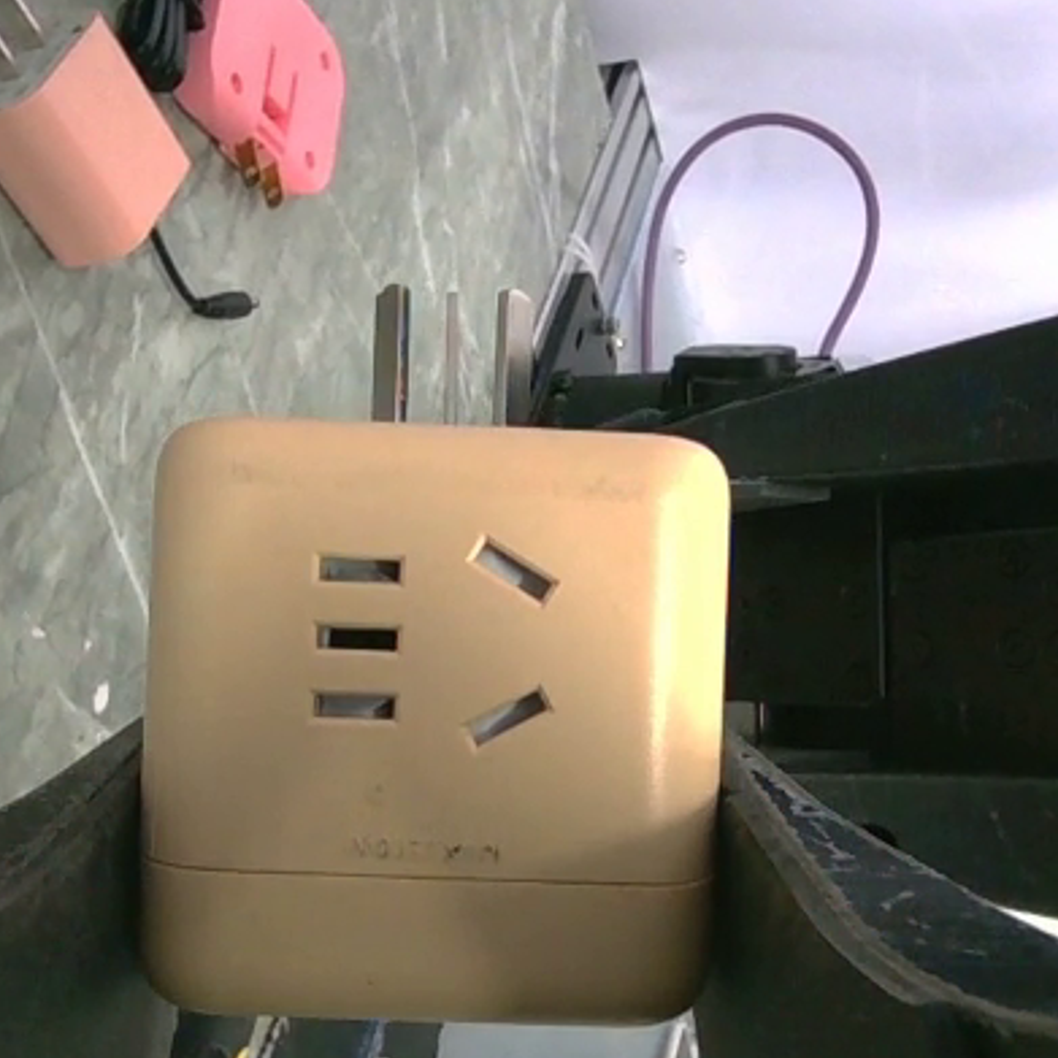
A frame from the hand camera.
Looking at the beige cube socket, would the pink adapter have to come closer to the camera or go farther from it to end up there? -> closer
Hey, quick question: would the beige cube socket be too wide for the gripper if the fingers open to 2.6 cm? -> yes
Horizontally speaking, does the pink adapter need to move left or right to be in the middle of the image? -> right
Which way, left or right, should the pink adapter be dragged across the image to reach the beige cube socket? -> right
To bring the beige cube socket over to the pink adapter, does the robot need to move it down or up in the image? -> up
